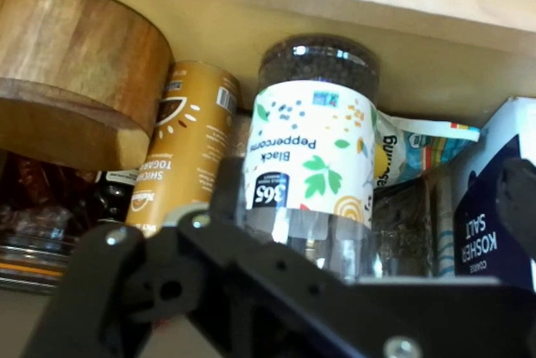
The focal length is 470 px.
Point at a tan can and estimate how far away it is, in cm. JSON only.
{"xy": [202, 95], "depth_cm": 27.5}
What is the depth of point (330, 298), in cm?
8.2
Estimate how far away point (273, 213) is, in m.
0.207
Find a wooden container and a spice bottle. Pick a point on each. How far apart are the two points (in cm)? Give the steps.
Wooden container: pixel (56, 98), depth ~ 20.7 cm
Spice bottle: pixel (308, 160), depth ~ 21.3 cm
Offset across the image ~ 11.4 cm
Depth offset = 21.3 - 20.7 = 0.6 cm
Total distance = sqrt(offset across the image**2 + depth offset**2) = sqrt(11.4**2 + 0.6**2) = 11.4 cm
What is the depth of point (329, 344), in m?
0.073
